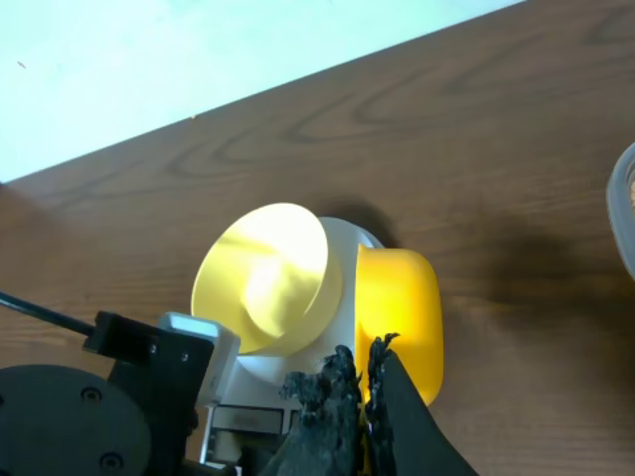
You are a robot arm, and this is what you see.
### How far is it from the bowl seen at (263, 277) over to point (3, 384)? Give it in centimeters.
Just about 23.6 cm.

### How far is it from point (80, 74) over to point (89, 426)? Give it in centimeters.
Just about 62.6 cm.

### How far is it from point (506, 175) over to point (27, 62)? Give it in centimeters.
Just about 65.3 cm.

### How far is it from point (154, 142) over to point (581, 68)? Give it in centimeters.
Just about 58.6 cm.

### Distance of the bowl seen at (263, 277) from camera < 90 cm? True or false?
True

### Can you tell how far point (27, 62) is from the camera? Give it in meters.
About 0.623 m.

